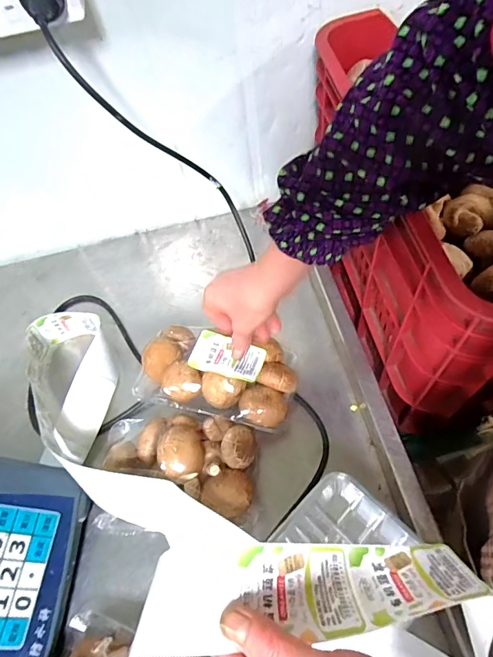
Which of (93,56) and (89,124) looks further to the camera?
(89,124)

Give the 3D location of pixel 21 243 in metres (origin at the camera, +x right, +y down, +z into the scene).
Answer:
(-0.348, -0.131, 0.648)

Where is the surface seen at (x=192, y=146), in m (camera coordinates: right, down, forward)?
(-0.073, -0.245, 0.562)

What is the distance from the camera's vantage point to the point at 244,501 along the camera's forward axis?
1.348ft

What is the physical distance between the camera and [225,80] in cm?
49.4

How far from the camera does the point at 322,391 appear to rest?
1.662 feet

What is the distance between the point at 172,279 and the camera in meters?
0.614

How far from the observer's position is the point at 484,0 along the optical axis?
0.684 feet

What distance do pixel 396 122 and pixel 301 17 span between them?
0.969 feet

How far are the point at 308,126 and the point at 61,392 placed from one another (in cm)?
48.4

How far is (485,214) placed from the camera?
1.337 ft

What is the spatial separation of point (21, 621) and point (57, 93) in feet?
1.757

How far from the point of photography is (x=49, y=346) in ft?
1.861

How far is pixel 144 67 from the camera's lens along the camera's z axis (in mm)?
467

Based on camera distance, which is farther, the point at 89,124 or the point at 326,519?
the point at 89,124

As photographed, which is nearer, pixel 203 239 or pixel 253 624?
pixel 253 624

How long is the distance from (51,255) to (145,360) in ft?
1.019

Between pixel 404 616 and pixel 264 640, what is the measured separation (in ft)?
0.305

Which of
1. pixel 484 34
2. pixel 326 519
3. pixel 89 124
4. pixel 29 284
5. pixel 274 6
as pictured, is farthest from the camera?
pixel 29 284

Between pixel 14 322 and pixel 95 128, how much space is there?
0.296m

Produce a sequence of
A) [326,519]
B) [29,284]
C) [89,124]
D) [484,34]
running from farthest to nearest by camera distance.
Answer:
[29,284]
[89,124]
[326,519]
[484,34]

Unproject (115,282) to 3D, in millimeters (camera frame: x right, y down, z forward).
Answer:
(-196, -69, 626)

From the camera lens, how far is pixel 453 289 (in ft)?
0.950
